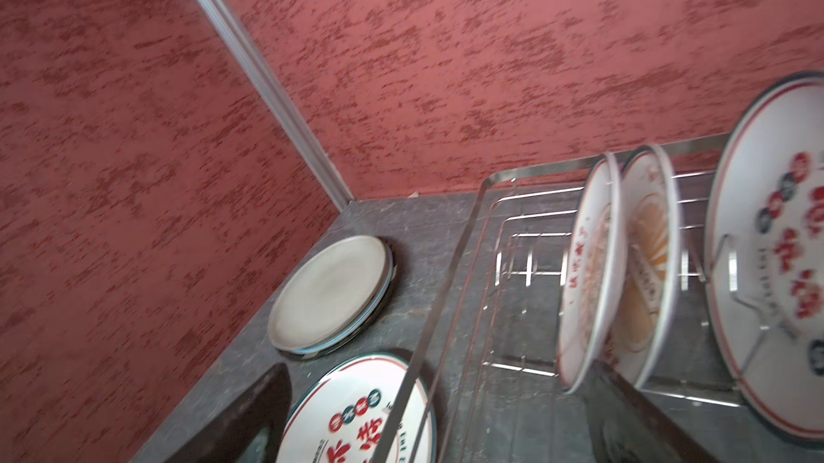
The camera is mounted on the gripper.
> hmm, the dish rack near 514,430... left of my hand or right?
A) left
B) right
B) right
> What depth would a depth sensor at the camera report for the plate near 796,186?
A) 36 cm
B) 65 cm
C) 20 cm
C) 20 cm
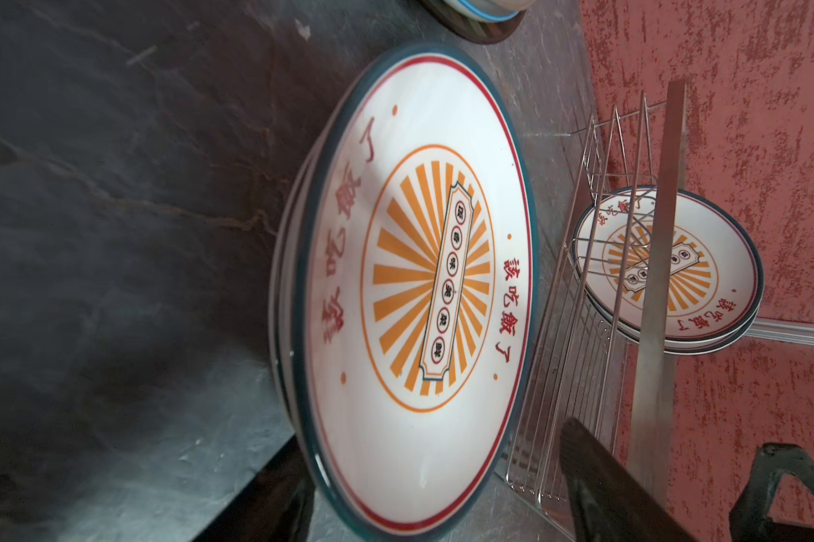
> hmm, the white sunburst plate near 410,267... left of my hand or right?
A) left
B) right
A) left
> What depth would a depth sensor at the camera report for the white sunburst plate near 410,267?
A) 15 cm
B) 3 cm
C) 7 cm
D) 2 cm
A) 15 cm
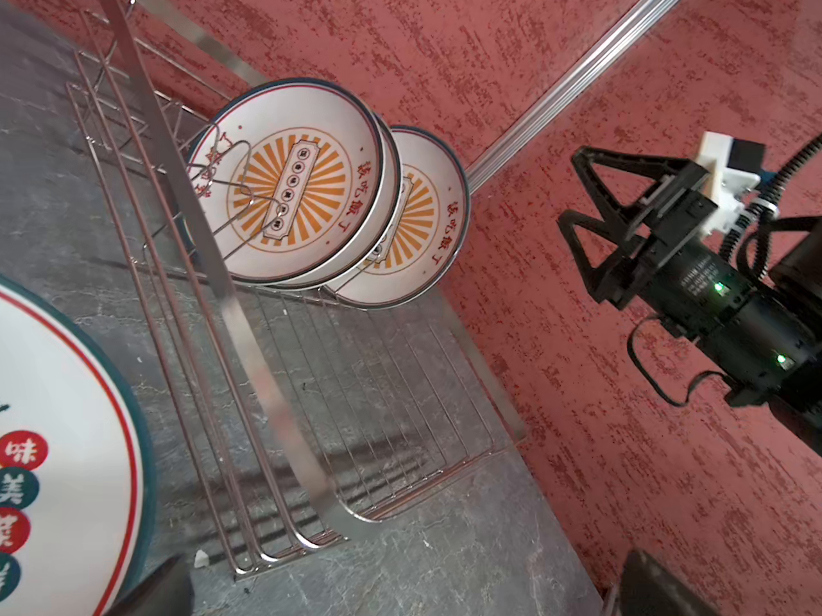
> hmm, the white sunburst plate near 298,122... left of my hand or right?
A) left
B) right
A) left
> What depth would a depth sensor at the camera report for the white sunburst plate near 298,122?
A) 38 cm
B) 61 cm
A) 38 cm
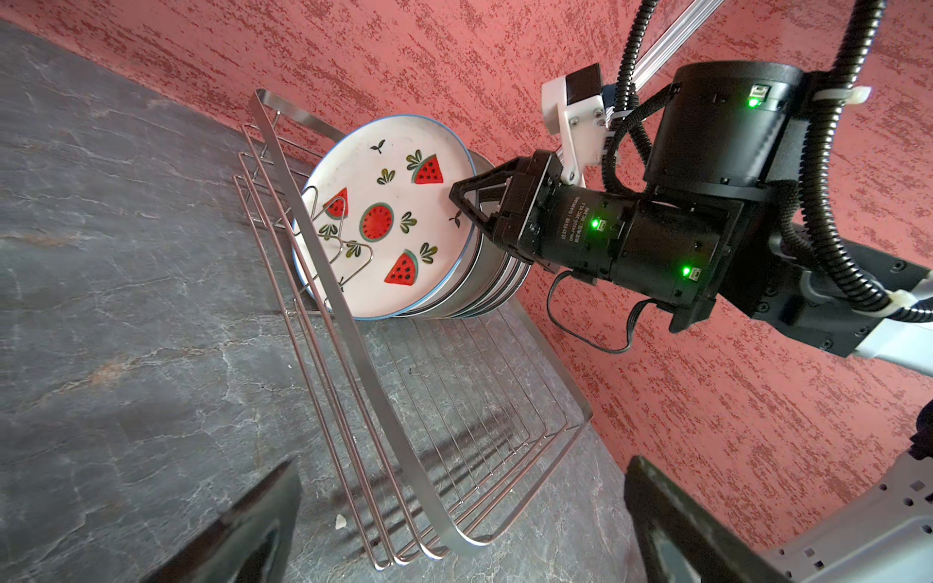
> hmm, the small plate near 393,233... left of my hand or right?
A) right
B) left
B) left
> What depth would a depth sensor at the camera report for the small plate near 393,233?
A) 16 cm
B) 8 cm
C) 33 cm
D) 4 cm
C) 33 cm
